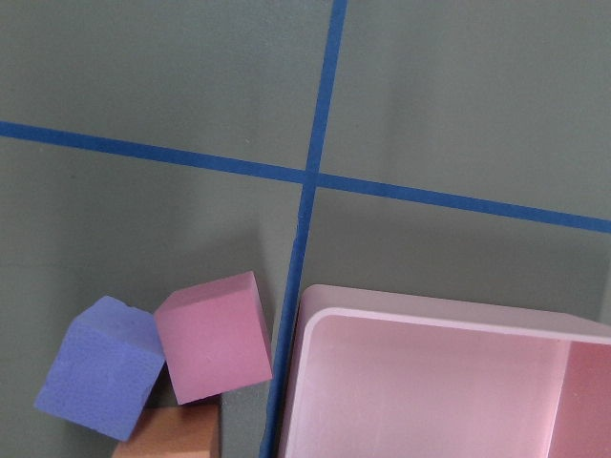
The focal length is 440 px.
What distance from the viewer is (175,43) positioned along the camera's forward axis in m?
0.301

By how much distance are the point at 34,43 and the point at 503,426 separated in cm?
45.0

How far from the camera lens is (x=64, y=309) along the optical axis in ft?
1.023

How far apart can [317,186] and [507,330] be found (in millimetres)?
156

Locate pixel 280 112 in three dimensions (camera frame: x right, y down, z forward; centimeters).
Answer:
(-1.8, -8.2, 31.4)

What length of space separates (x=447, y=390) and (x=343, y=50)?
0.894ft

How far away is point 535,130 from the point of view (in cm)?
33.7

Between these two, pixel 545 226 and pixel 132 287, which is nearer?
pixel 132 287

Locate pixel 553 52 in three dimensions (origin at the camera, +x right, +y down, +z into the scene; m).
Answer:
(0.187, -0.132, 0.332)

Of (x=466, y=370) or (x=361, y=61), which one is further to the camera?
(x=466, y=370)

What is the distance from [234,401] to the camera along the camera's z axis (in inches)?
13.14

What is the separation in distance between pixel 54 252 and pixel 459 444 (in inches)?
13.46

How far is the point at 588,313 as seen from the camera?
0.359 meters

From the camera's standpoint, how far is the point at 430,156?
330 mm

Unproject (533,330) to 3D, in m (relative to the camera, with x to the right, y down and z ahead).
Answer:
(0.128, 0.058, 0.247)

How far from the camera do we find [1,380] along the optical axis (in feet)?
1.024

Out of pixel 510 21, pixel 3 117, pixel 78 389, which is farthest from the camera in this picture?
pixel 510 21

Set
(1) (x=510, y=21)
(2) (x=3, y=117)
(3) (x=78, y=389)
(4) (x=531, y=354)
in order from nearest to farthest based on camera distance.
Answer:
(3) (x=78, y=389) → (2) (x=3, y=117) → (1) (x=510, y=21) → (4) (x=531, y=354)

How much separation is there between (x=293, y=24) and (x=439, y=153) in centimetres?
14.1

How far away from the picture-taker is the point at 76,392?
0.851ft

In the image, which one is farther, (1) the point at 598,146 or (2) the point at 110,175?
(1) the point at 598,146

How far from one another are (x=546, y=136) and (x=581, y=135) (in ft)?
0.098

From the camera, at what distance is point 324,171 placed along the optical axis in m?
0.322
